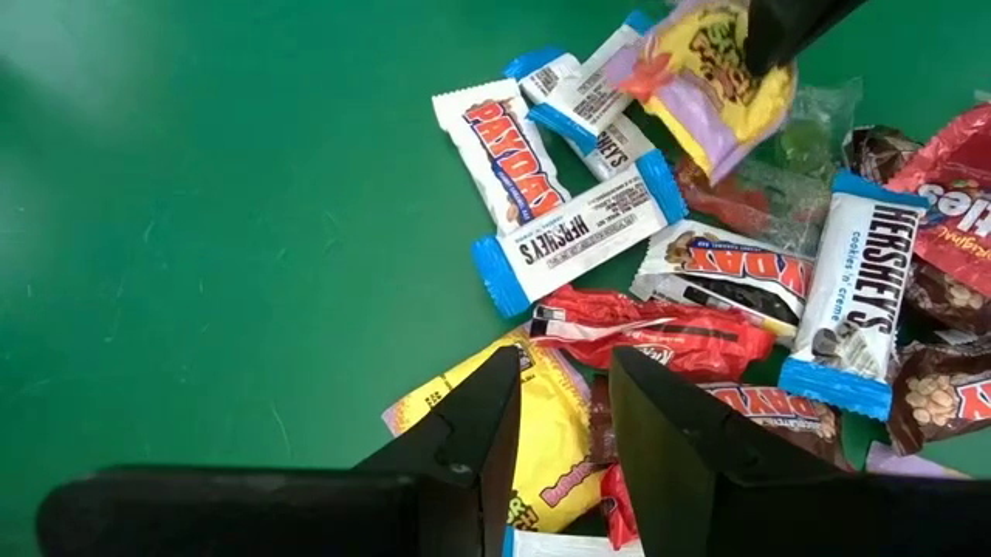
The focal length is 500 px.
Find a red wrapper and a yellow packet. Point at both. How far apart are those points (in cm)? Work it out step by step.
Red wrapper: at (703, 341), depth: about 19.4 cm
Yellow packet: at (555, 478), depth: about 18.9 cm
Difference across the image: about 7.8 cm
Depth difference = 19.4 - 18.9 = 0.5 cm
Distance = sqrt(difference across the image^2 + depth difference^2) = sqrt(7.8^2 + 0.5^2) = 7.8 cm
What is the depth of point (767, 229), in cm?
21.5
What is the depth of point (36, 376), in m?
0.225
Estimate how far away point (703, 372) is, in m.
0.194
